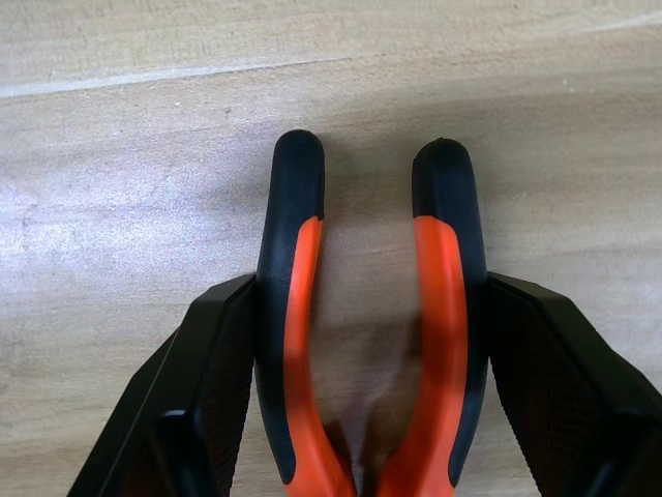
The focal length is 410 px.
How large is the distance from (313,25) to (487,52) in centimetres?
4.6

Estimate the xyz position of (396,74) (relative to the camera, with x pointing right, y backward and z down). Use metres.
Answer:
(0.018, -0.106, -0.046)

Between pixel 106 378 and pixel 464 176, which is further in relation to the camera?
pixel 106 378

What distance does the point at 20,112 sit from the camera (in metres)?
0.106

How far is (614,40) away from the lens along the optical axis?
0.103m

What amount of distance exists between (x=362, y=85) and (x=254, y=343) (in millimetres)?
71

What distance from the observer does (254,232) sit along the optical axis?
10.8 cm

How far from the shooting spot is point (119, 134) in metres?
0.107

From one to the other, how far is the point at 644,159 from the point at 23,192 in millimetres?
166

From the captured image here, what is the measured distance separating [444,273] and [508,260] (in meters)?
0.032

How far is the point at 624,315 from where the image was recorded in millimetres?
110

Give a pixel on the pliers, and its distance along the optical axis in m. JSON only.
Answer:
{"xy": [442, 311], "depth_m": 0.087}

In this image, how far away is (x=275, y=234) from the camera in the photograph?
0.090 meters

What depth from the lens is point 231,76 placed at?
106 mm

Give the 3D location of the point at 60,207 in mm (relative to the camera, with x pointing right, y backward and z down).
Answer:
(-71, -108, -11)

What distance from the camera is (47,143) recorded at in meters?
0.107
